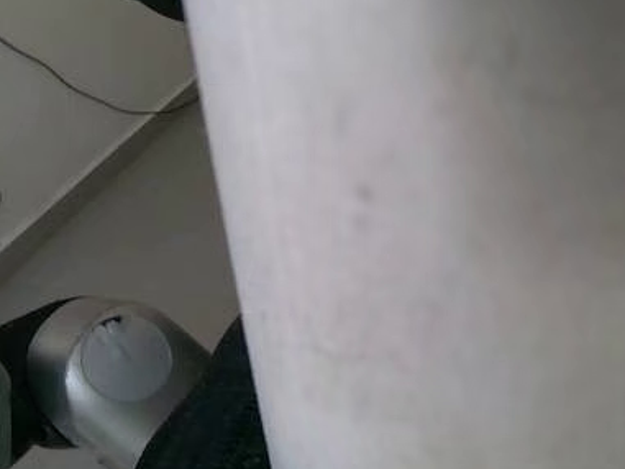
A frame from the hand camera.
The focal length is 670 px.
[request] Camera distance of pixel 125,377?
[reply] Maybe 401 millimetres.
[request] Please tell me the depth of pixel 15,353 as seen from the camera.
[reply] It's roughly 401 millimetres from the lens.
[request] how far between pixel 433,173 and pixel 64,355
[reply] My estimate is 386 millimetres.
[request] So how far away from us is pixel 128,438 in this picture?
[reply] I'd estimate 402 millimetres.
